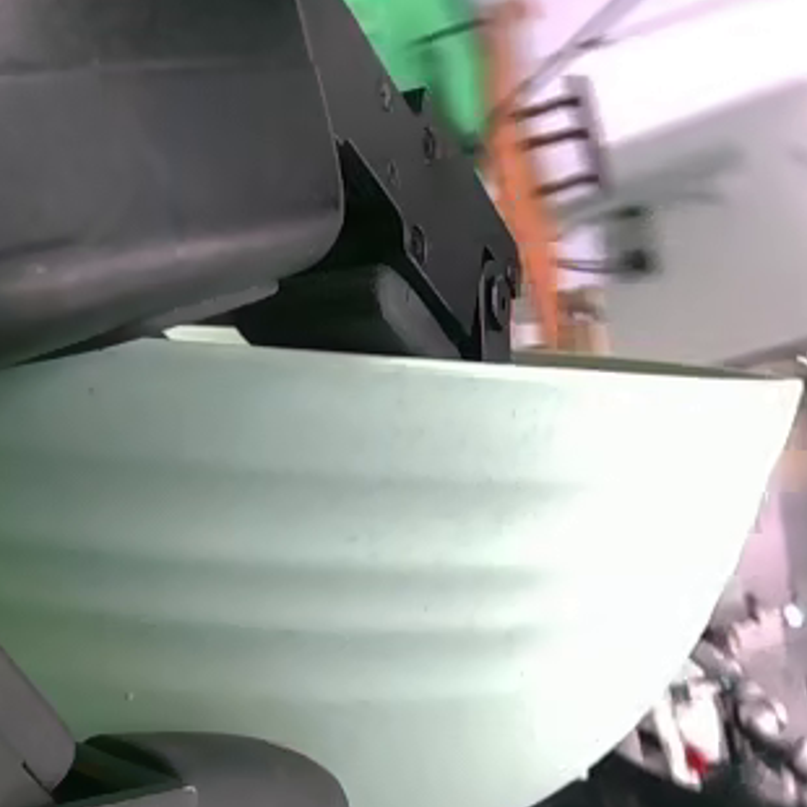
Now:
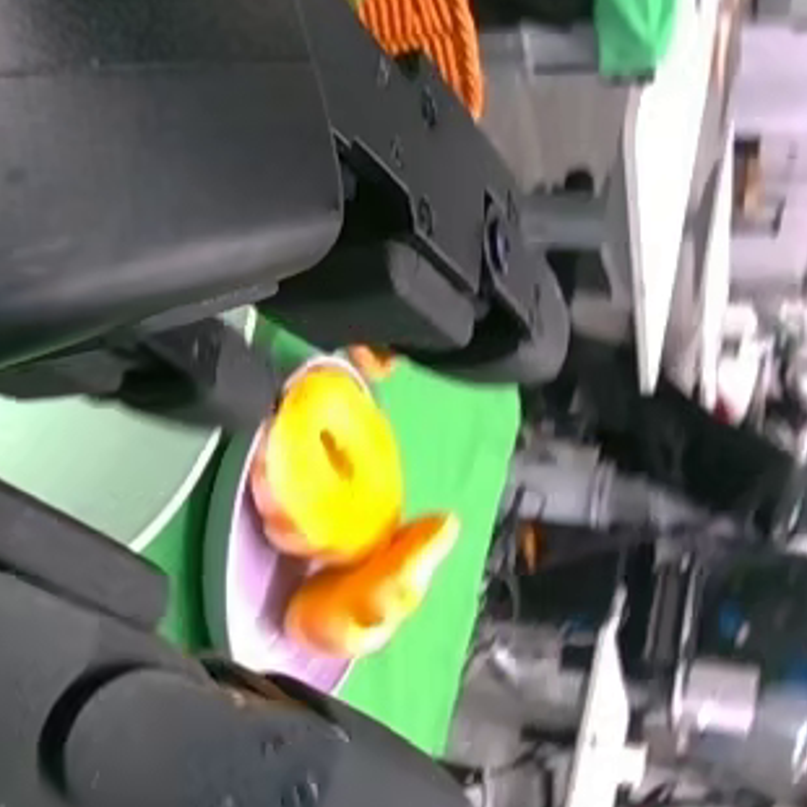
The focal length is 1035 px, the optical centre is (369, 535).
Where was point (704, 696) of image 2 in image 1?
out of view
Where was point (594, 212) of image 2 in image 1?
hidden
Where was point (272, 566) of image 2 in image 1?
out of view
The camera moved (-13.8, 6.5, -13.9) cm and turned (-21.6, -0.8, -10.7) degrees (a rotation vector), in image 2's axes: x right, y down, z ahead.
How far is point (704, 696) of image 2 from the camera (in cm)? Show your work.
Match in image 1: out of view, so can't triangulate
Depth by eye ≈ 451.8 cm
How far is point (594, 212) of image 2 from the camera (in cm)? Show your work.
Match in image 1: hidden, so can't triangulate
Depth by eye ≈ 137.5 cm
